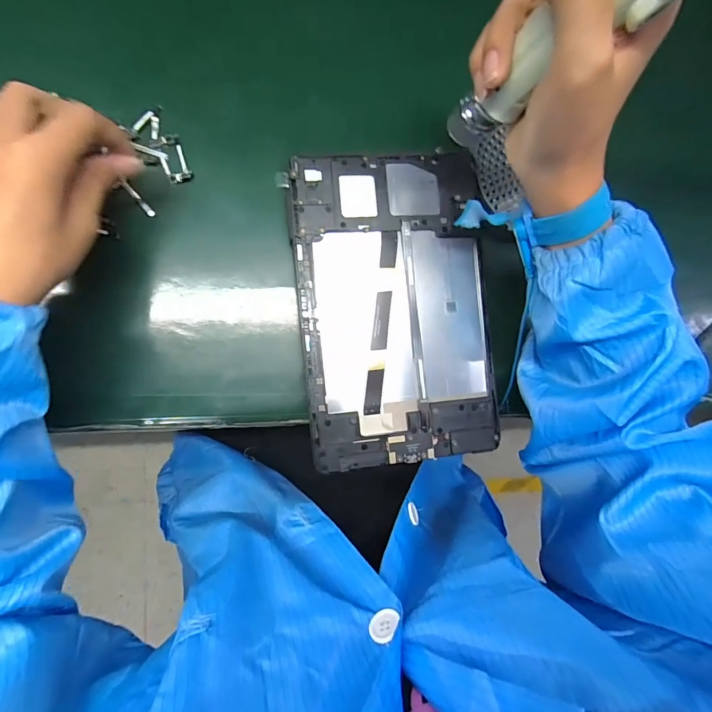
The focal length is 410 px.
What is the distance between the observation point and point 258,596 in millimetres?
257

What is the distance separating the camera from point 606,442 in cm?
28.4

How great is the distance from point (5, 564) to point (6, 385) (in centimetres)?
11.0

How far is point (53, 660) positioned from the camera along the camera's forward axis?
0.235 meters

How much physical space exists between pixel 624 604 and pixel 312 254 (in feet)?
1.014

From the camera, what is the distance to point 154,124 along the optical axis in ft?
1.030

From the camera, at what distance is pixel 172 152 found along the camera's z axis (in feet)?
1.035

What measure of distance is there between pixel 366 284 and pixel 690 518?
264mm

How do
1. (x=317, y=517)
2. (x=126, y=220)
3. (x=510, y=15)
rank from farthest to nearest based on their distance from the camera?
1. (x=317, y=517)
2. (x=126, y=220)
3. (x=510, y=15)

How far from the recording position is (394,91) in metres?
0.336

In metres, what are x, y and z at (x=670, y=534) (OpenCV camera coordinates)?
(0.194, 0.110, 0.251)

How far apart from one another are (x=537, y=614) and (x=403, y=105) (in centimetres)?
37.2

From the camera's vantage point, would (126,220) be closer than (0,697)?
No

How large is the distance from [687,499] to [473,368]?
16.1cm

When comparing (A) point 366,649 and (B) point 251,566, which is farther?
(B) point 251,566

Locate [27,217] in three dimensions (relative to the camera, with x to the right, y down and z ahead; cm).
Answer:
(-16.9, -7.1, 21.0)

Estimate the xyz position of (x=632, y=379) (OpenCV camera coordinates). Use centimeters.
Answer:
(17.4, 1.4, 25.6)

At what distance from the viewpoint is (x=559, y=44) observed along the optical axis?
0.172 metres

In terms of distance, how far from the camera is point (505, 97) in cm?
22.2

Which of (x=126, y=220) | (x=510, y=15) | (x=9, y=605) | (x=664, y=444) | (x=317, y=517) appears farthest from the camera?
(x=317, y=517)

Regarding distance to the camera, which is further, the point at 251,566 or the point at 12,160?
the point at 251,566

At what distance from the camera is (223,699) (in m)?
0.198

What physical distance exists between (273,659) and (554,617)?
0.155 meters
